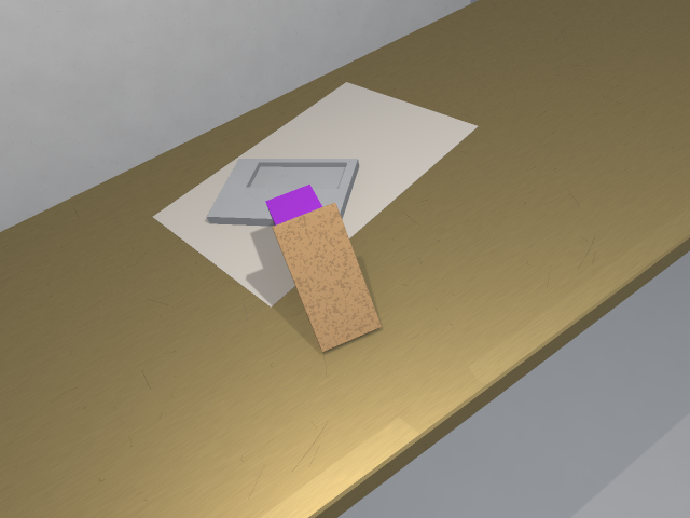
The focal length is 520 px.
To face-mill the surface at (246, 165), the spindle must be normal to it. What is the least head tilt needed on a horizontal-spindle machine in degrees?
~90°
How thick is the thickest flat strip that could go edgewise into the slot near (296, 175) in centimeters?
~4.4 cm
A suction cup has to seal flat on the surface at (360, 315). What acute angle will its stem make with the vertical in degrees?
~55°
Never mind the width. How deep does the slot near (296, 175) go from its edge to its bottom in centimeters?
~0.6 cm
